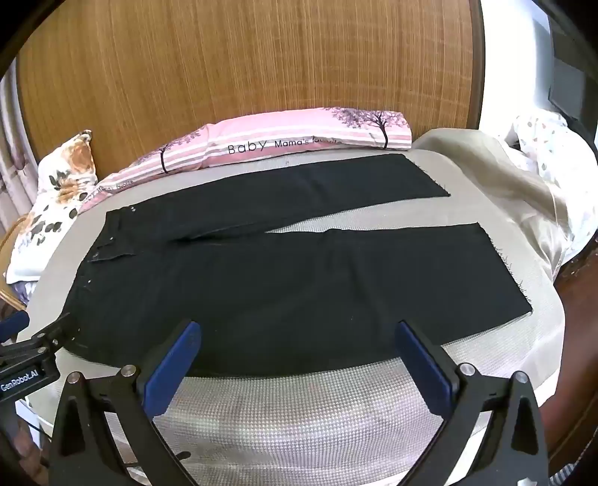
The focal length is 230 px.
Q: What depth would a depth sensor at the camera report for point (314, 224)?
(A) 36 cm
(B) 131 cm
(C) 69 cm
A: (A)
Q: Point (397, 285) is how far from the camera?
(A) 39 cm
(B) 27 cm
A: (B)
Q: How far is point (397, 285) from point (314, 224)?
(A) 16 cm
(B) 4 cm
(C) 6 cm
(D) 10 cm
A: (A)
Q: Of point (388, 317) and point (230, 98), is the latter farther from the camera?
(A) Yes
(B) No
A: (A)
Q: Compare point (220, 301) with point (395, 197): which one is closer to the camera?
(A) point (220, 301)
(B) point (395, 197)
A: (A)
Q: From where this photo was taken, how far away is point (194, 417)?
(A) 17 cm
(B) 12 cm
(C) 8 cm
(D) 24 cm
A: (A)
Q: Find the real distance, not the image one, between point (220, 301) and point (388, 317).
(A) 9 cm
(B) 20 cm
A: (B)
